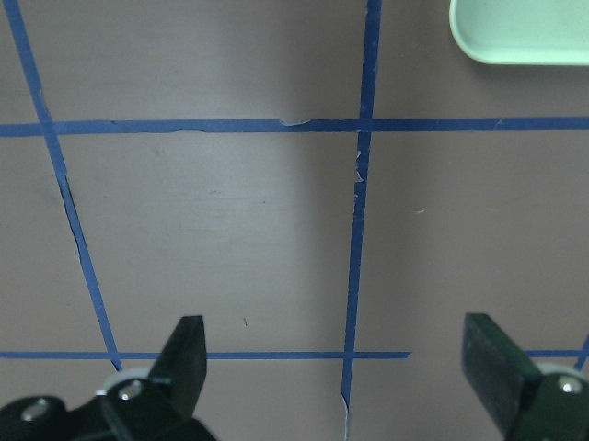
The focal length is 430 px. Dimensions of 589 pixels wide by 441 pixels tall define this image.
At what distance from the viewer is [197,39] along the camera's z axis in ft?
0.961

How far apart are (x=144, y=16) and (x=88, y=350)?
1.060ft

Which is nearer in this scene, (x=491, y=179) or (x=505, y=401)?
(x=505, y=401)

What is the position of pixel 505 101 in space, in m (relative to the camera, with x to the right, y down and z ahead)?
(0.148, -0.086, 0.312)

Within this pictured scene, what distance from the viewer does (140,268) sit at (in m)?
0.382

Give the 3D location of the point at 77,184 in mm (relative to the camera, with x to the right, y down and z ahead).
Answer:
(-179, -28, 344)

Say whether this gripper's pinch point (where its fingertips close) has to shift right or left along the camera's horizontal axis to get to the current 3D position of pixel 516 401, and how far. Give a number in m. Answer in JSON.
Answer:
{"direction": "right", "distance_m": 0.042}

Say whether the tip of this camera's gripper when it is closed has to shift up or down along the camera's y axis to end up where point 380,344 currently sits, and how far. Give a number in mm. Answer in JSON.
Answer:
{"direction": "down", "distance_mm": 86}

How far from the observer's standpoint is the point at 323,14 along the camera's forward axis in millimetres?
285

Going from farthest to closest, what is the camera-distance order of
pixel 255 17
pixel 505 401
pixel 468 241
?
1. pixel 468 241
2. pixel 255 17
3. pixel 505 401

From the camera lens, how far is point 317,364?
440 millimetres

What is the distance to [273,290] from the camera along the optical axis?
39.4cm

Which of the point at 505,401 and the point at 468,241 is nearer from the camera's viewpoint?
the point at 505,401

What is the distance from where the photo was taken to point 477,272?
15.15 inches

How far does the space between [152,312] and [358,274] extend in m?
0.197

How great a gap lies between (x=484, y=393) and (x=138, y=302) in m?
0.345

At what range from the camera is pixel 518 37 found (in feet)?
0.949

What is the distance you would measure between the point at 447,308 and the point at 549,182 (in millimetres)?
143

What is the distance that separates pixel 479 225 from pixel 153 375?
0.316 metres

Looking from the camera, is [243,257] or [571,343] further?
[571,343]

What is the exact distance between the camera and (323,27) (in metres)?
0.289

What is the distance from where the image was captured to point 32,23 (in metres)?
0.288

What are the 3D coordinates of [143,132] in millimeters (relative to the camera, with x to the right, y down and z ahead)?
(-119, -65, 323)

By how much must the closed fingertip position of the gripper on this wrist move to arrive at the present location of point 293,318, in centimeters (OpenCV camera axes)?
(-2.0, 5.6, 25.1)

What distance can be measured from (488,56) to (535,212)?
0.464 feet

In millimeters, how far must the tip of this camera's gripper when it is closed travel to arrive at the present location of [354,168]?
197

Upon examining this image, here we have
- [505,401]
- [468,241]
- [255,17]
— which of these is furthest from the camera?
[468,241]
